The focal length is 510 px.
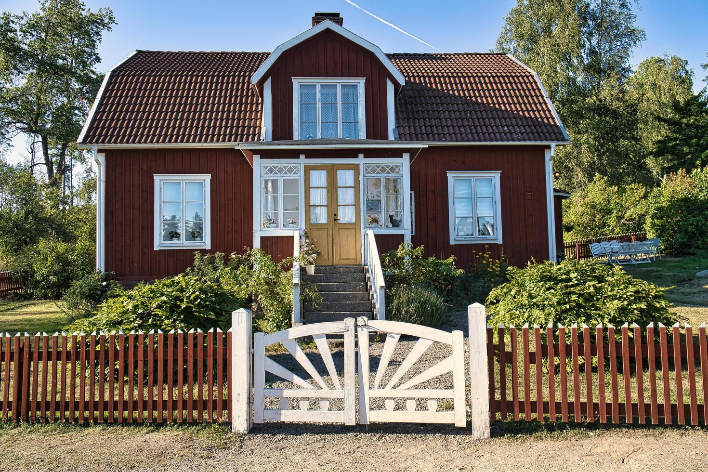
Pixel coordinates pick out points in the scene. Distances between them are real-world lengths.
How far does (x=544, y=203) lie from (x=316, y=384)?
31.3ft

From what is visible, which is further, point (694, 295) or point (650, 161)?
point (650, 161)

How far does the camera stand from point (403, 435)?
4.77m

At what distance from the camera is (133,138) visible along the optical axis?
41.7 feet

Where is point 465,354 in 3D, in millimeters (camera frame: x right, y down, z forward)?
(1620, 1725, 7402)

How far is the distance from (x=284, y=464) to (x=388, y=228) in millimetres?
8337

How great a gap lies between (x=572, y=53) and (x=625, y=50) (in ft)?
11.3

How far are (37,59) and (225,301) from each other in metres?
27.7

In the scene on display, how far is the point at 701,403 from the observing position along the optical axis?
17.7ft

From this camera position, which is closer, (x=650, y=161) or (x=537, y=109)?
(x=537, y=109)

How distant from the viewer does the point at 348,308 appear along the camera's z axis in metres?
9.91

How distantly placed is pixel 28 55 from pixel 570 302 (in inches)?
1218

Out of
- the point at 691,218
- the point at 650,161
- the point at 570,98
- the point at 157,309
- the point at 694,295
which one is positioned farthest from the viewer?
the point at 650,161

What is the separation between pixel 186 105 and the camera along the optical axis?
13602mm

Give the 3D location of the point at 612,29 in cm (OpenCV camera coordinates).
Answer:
(1444, -1156, 2836)

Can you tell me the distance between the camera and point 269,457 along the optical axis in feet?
14.4

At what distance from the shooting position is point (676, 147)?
30031 mm

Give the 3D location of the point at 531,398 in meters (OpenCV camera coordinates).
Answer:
(1.95, 1.78, 5.57)

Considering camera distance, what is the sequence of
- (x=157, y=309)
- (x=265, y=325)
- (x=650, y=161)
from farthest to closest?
(x=650, y=161)
(x=265, y=325)
(x=157, y=309)

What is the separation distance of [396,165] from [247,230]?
4157 millimetres

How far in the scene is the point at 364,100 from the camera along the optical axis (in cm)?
1309

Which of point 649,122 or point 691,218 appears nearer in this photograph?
point 691,218

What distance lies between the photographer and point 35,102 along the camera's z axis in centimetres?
2767
